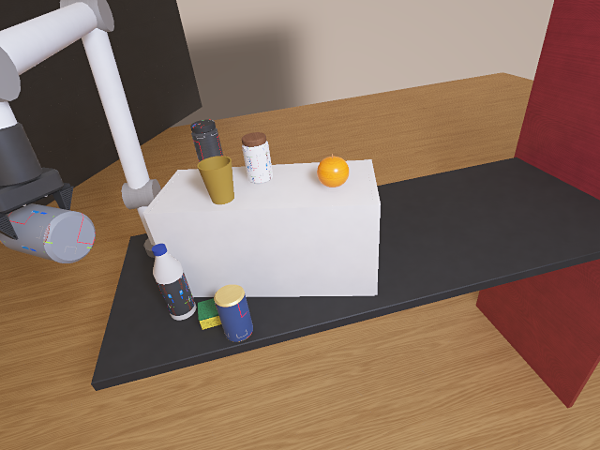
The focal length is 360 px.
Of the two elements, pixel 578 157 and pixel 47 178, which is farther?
pixel 578 157

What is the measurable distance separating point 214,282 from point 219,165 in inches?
11.76

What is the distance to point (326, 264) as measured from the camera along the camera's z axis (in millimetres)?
846

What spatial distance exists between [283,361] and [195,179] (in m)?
1.15

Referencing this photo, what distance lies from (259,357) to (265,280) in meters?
1.04

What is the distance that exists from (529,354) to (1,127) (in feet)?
6.38

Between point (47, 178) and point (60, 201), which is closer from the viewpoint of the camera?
point (47, 178)

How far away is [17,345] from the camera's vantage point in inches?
78.59

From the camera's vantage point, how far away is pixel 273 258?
2.782 feet

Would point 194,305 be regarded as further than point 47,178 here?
Yes

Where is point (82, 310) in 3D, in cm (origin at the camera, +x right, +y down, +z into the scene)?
(-131.3, 51.9, 217.4)

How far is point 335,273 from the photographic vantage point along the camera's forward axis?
85.9 centimetres

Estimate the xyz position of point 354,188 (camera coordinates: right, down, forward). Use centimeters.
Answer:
(12.3, -8.1, 80.7)

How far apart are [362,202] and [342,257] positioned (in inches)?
5.76

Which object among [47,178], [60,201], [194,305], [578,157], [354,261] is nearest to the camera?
[47,178]

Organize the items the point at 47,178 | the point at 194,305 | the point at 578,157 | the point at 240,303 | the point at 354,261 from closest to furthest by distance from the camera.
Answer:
the point at 47,178
the point at 240,303
the point at 354,261
the point at 194,305
the point at 578,157

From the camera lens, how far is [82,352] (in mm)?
1911

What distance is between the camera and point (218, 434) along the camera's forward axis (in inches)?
58.78

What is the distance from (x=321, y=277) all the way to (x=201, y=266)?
295mm

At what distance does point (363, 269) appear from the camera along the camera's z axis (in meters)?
0.84

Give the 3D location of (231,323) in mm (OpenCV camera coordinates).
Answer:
(-149, 213, 775)

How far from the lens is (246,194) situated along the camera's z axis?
0.83 metres

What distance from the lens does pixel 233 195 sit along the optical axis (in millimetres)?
818
